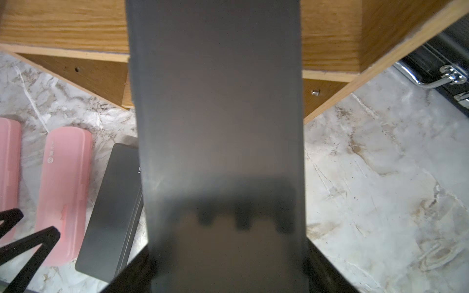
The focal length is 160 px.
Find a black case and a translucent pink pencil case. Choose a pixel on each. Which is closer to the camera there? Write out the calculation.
Black case: pixel (103, 256), depth ≈ 25.7 cm
Translucent pink pencil case: pixel (69, 142), depth ≈ 29.3 cm
Comparison: 25.7 < 29.3
Closer to the camera: black case
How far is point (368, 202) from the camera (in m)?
0.265
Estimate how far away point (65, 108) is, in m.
0.323
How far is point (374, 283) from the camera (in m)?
0.251
